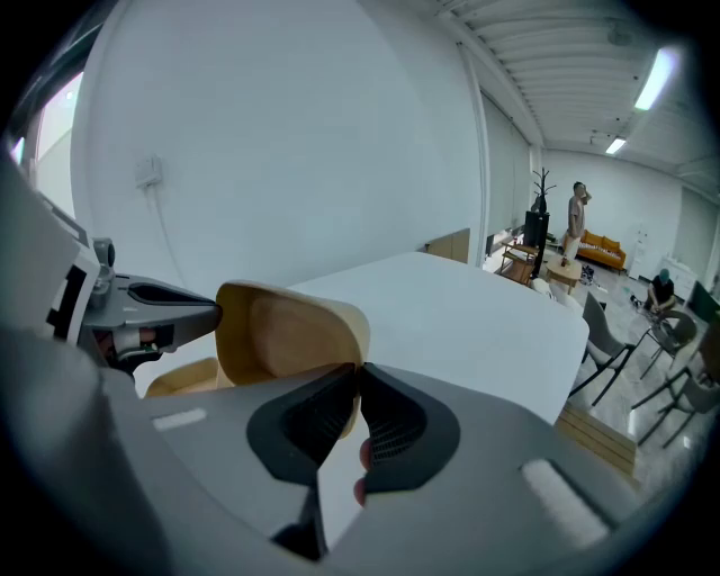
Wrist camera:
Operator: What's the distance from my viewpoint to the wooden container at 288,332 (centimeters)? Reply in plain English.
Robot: Seen from the camera, the wooden container at 288,332 lies at a depth of 15 centimetres.
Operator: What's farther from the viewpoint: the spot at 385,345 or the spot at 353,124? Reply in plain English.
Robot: Comparing the spot at 385,345 with the spot at 353,124, the object at greater depth is the spot at 353,124.
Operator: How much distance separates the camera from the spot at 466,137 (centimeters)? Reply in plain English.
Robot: Looking through the camera, the spot at 466,137 is about 86 centimetres away.
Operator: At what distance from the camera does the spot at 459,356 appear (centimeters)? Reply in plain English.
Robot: The camera sees the spot at 459,356 at a depth of 23 centimetres.
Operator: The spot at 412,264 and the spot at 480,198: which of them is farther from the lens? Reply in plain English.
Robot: As for the spot at 412,264 and the spot at 480,198, the farther away is the spot at 480,198.
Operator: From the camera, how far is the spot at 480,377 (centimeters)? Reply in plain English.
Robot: In camera coordinates, the spot at 480,377 has a depth of 19 centimetres.
